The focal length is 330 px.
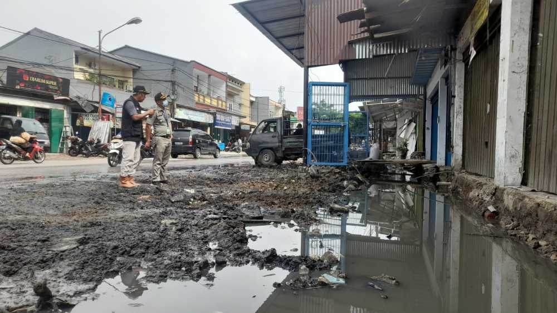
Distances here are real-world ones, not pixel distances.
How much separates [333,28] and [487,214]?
7.32 metres

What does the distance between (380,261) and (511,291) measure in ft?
2.68

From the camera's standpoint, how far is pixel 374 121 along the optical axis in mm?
24688

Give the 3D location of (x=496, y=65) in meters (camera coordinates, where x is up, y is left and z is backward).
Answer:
(1.25, -3.00, -4.60)

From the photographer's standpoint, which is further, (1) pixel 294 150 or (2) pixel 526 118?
(1) pixel 294 150

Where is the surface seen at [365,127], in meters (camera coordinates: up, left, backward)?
(1.12, -3.35, -12.90)

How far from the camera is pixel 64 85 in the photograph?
19.3 metres

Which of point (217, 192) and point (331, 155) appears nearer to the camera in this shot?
point (217, 192)

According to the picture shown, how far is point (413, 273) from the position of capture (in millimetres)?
2281

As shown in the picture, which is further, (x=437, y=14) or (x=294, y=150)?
(x=294, y=150)

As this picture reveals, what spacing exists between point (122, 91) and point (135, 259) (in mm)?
24289

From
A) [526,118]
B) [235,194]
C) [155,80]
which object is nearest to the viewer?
[526,118]

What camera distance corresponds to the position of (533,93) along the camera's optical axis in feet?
11.4

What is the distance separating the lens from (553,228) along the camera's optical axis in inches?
100

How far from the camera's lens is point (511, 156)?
12.1ft

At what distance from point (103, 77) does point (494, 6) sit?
84.5 ft

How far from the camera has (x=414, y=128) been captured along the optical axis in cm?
1614

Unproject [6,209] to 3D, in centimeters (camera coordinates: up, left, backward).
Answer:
(-56, 288, -353)

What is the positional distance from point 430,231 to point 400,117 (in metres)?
19.8

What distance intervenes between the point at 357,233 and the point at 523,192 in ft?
5.54

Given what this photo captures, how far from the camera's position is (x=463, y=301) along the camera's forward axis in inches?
72.9

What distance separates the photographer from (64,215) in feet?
11.2

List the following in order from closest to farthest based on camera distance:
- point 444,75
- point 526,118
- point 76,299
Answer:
point 76,299 < point 526,118 < point 444,75
